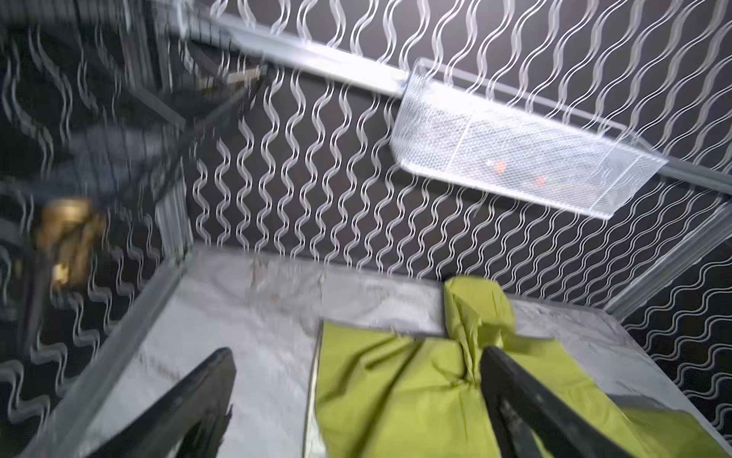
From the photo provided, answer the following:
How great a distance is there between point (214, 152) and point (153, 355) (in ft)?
1.04

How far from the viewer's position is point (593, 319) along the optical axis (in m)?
0.71

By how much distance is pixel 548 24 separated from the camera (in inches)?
16.08

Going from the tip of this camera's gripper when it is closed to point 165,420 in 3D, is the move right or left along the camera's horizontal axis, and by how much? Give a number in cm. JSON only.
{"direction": "left", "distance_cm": 4.4}

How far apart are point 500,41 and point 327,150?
335 millimetres

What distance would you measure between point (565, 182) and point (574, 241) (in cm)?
36.1

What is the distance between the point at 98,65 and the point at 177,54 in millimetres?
101

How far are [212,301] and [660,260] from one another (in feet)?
3.60

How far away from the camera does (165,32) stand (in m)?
0.34

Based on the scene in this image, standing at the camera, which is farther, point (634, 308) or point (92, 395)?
point (634, 308)

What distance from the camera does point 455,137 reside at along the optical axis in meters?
0.34

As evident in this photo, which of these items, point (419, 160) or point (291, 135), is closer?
point (419, 160)

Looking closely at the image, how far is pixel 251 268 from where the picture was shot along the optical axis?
535 mm

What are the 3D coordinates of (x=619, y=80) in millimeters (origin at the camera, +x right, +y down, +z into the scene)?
(464, -225, 457)

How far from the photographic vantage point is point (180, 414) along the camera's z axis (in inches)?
2.42

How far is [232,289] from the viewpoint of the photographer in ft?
1.59

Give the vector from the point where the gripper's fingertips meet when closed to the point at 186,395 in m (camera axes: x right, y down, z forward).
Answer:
(-0.044, -0.008, -0.029)

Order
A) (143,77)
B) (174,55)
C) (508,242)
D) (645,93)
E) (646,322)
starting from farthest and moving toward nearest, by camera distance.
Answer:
(646,322) → (508,242) → (645,93) → (174,55) → (143,77)

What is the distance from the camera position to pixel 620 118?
492 mm

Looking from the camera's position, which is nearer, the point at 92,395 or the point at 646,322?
the point at 92,395

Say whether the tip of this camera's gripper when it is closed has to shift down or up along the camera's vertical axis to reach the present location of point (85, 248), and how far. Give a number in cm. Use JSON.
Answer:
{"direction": "up", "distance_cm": 3.1}

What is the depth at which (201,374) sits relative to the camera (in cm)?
7.3

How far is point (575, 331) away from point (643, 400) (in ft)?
0.50

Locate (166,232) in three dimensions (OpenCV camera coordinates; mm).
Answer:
(-393, 32, 516)

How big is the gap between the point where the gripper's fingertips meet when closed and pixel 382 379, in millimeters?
364

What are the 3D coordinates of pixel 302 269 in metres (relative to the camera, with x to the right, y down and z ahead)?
(-0.132, 0.111, 0.568)

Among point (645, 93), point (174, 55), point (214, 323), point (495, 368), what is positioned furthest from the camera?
point (645, 93)
